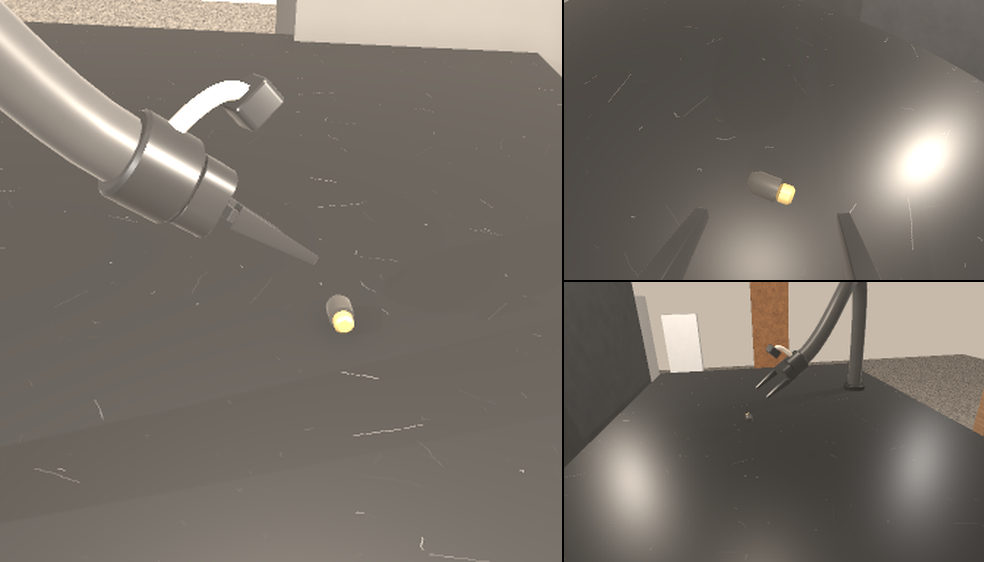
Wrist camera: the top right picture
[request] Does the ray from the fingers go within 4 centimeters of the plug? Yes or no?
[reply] Yes.
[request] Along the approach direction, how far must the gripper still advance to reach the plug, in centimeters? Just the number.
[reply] 7.1
